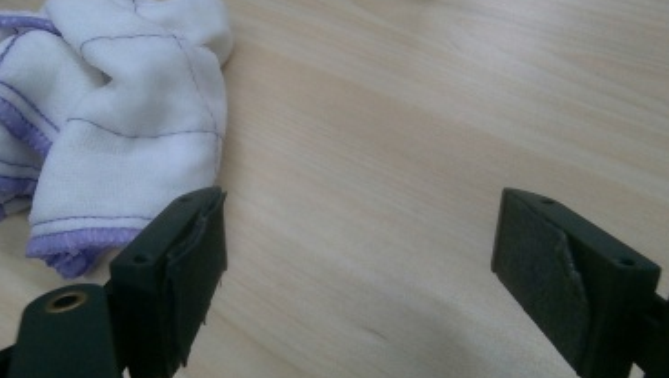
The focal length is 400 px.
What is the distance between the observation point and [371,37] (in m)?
0.21

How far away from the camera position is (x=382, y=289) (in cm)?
13.8

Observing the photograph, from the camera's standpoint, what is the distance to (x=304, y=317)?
0.441 feet

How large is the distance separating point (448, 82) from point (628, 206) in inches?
3.54

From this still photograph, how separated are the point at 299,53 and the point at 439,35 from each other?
0.246ft

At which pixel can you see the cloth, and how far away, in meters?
(75, 137), 0.126 meters

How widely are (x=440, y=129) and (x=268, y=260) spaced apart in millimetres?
94

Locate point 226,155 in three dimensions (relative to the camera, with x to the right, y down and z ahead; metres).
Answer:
(-0.048, -0.015, 0.172)

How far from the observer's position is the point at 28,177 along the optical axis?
13.9 centimetres

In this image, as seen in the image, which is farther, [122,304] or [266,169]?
[266,169]

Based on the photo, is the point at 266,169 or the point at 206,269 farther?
the point at 266,169

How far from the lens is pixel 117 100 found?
13.0cm

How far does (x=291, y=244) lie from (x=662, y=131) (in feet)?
0.54

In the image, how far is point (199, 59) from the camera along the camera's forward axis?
0.15m

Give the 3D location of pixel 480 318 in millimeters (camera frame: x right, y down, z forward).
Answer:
(48, 43, 132)

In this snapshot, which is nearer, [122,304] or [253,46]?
[122,304]

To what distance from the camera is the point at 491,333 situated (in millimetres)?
130

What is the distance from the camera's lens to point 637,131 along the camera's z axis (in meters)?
0.17
